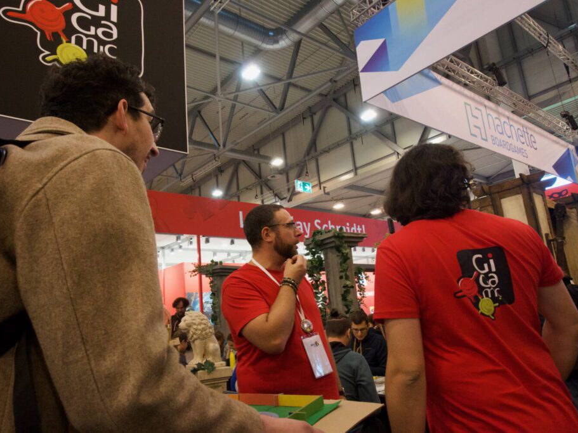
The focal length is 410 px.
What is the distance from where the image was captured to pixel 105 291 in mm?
531

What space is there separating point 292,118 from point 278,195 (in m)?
2.73

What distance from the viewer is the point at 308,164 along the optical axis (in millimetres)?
13856

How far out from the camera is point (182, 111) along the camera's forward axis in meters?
2.02

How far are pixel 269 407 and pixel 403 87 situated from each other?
3196 mm

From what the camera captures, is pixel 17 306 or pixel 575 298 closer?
pixel 17 306

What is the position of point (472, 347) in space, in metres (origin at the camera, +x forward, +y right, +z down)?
(1.19, 0.53, 0.38)

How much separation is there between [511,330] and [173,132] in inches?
63.0

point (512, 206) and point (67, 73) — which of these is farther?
point (512, 206)

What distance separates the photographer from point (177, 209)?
27.0 ft

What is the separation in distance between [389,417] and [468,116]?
3546 mm

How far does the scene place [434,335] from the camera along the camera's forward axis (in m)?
1.24

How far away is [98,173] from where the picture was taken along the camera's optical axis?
59 centimetres

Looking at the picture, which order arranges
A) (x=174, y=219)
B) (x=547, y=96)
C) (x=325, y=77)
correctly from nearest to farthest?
1. (x=174, y=219)
2. (x=547, y=96)
3. (x=325, y=77)

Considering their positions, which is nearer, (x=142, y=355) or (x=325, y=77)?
(x=142, y=355)

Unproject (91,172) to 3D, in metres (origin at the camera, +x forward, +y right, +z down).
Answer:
(0.58, -0.29, -0.06)

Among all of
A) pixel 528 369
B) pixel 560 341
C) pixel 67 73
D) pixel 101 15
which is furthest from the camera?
pixel 101 15

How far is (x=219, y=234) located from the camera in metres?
8.71

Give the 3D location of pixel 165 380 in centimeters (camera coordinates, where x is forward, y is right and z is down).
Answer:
(53, -16, 22)

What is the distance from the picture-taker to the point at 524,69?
34.2ft

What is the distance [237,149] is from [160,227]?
7.46 metres

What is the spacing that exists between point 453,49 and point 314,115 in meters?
11.3

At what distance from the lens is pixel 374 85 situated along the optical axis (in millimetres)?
2995
